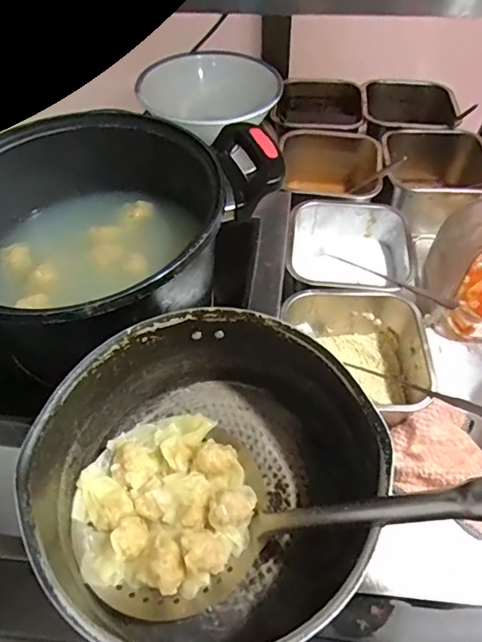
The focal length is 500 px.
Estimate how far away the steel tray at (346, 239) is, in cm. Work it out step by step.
Edges: (288, 245), (413, 246)
Real span ~ 16.4 cm
Span in pixels = sqrt((413 - 288)**2 + (246 - 245)**2) = 125 px
Distance from the camera = focal length * real span / span in pixels = 500 * 16.4 / 125 = 65.6 cm
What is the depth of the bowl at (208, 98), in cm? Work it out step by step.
Edges: (134, 92), (282, 92)
Real span ~ 20.8 cm
Span in pixels = 282 - 134 = 148 px
Distance from the camera = focal length * real span / span in pixels = 500 * 20.8 / 148 = 70.3 cm
